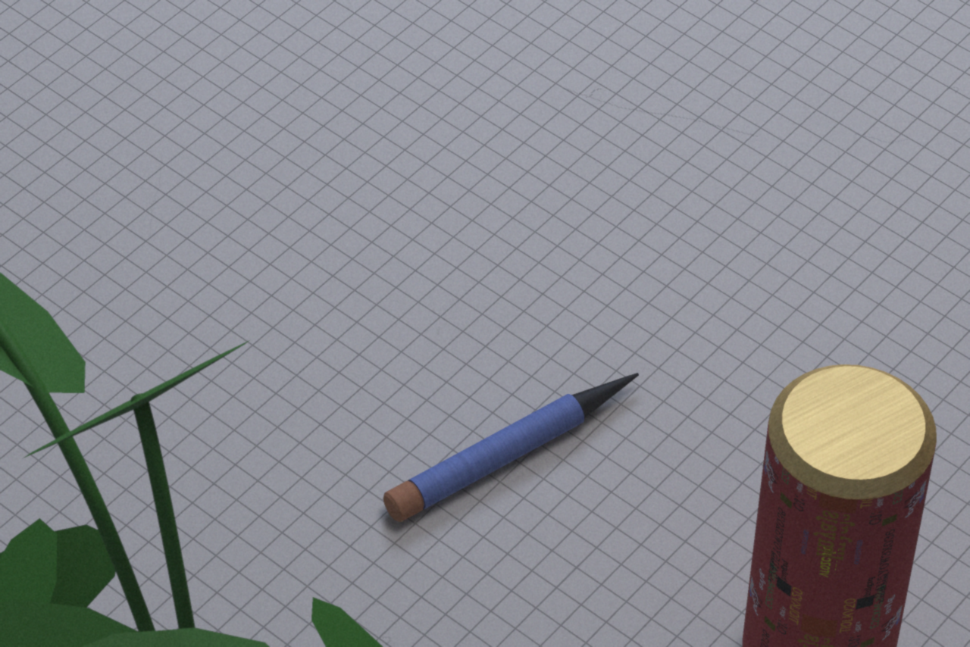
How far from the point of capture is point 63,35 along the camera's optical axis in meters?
1.20

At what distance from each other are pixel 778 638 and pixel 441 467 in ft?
0.49

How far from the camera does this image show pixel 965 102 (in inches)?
46.35

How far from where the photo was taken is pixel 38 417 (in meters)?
1.07

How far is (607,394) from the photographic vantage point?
3.513 feet

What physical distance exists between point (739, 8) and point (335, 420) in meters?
0.27

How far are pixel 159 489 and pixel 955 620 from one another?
43.8 centimetres

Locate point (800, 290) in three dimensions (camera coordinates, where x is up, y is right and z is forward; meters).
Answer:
(0.013, 0.122, 1.113)

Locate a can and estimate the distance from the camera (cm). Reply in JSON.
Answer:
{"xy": [839, 510], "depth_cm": 89.6}

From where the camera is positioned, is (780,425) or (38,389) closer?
(38,389)

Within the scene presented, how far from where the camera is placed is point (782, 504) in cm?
91.1

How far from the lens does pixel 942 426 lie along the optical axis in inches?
42.15

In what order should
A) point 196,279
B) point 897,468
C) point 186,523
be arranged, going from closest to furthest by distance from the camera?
1. point 897,468
2. point 186,523
3. point 196,279

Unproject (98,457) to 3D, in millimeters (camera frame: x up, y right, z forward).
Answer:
(-50, -143, 1063)

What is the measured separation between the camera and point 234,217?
113.8 centimetres

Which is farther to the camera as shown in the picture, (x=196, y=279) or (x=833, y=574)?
(x=196, y=279)

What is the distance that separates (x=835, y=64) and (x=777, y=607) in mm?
318

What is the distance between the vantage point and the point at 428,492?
40.92 inches
